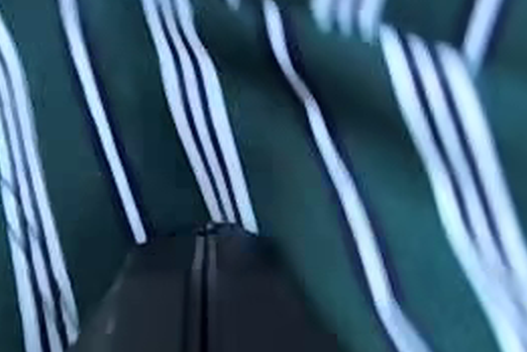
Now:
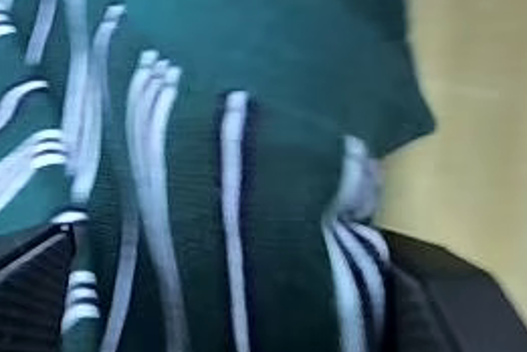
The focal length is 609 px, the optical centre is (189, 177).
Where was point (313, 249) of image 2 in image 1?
moved
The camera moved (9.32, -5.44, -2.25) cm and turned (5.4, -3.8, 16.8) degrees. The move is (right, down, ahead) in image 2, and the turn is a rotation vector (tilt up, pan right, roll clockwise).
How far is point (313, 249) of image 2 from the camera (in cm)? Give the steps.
In image 1: it moved, so can't triangulate
Depth ~ 8.1 cm
